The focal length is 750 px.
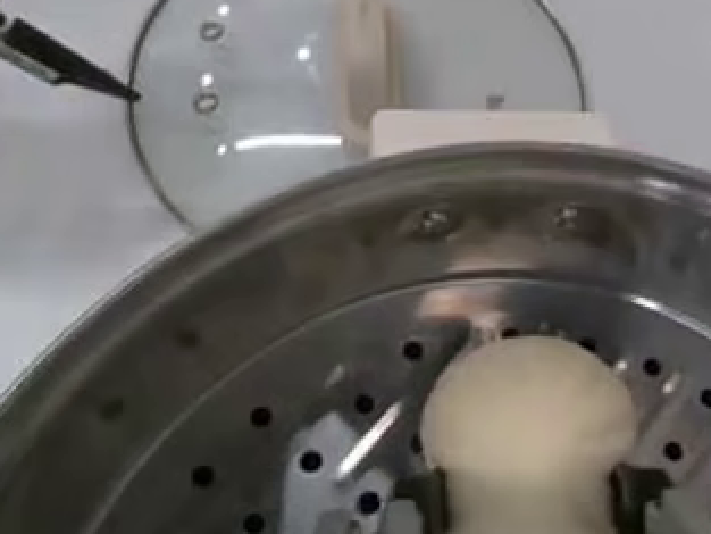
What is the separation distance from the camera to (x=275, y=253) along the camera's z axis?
24.2 cm

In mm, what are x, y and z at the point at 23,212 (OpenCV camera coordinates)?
(-176, -28, 445)

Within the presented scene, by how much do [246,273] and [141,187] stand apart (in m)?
0.230

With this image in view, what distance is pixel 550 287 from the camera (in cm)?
25.3

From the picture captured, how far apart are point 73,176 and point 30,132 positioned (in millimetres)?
38

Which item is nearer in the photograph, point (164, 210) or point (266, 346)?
point (266, 346)

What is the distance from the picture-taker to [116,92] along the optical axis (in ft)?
1.328

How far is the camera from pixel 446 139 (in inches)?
9.41

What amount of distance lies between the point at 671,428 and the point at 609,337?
0.038m

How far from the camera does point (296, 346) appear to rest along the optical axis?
0.814 ft

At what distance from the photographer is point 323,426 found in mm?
245

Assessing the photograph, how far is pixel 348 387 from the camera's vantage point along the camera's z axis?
0.816 feet

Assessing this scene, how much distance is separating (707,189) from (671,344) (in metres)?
0.062

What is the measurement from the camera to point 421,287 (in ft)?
0.829

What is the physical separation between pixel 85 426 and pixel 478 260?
0.124 meters

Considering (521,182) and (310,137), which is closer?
(521,182)

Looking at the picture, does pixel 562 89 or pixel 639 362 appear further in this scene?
pixel 562 89

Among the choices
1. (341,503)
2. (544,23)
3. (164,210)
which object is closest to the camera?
(341,503)

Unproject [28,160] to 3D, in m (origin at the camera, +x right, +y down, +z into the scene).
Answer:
(-0.178, -0.058, 0.459)

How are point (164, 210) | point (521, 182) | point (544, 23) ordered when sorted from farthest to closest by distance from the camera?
point (544, 23)
point (164, 210)
point (521, 182)

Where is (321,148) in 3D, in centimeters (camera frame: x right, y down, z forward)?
(-1.8, -6.9, 45.6)

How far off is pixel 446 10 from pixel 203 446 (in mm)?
364

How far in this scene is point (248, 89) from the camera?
476 millimetres
